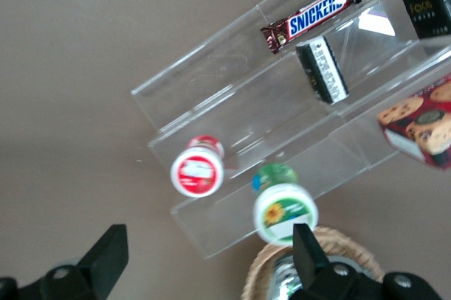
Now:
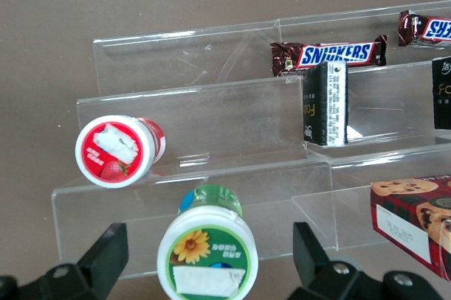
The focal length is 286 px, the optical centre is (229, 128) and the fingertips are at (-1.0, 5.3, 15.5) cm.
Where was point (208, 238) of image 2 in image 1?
[280, 205]
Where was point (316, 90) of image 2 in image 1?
[310, 66]
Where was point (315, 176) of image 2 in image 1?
[334, 127]
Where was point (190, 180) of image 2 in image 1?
[252, 167]
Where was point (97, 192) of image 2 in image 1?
[198, 199]
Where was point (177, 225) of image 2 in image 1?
[259, 205]
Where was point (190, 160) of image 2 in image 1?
[243, 147]
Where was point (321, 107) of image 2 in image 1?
[319, 78]
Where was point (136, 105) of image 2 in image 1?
[189, 130]
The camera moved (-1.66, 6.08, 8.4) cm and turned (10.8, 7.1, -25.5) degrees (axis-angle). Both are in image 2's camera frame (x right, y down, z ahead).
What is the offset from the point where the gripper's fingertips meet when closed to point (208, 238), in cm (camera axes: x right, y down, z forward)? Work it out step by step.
Match in image 1: (280, 205)
Lens distortion: small
Corrected for the turn = (280, 205) rotated by (-10.8, -7.1, 25.5) degrees = (195, 272)
Parallax in y = 272 - 238 = 34 px
Pixels from centre = 272 - 128 = 144 px
Depth = (focal length · move down - pixels from centre · move ahead) / parallax = (286 · 6.08 - 144 · 8.4) / 34 = (1738.88 - 1209.6) / 34 = 529.28 / 34 = 15.6 cm
Right of the camera = (x - centre x) · depth / focal length = (208 - 229) · 15.6 / 286 = -1.1 cm
Down from the camera = (y - centre y) · depth / focal length = (238 - 128) · 15.6 / 286 = 6.0 cm
From the fingertips = (right, down, depth) - fingertips = (-1.1, 6.0, 15.6) - (-1.0, 5.3, 15.5) = (-0.1, 0.7, 0.1) cm
Between the fingers? yes
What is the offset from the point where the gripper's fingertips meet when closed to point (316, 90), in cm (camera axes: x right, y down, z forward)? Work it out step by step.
Match in image 1: (310, 66)
Lens distortion: small
Corrected for the turn = (310, 66) rotated by (-10.8, -7.1, 25.5) degrees = (279, 152)
Parallax in y = 152 - 90 = 62 px
Pixels from centre = 152 - 128 = 24 px
Depth = (focal length · move down - pixels from centre · move ahead) / parallax = (286 · 6.08 - 24 · 8.4) / 62 = (1738.88 - 201.6) / 62 = 1537.28 / 62 = 24.8 cm
Right of the camera = (x - centre x) · depth / focal length = (316 - 229) · 24.8 / 286 = 7.5 cm
Down from the camera = (y - centre y) · depth / focal length = (90 - 128) · 24.8 / 286 = -3.3 cm
From the fingertips = (right, down, depth) - fingertips = (7.5, -3.3, 24.8) - (-1.0, 5.3, 15.5) = (8.5, -8.6, 9.3) cm
Between the fingers? no
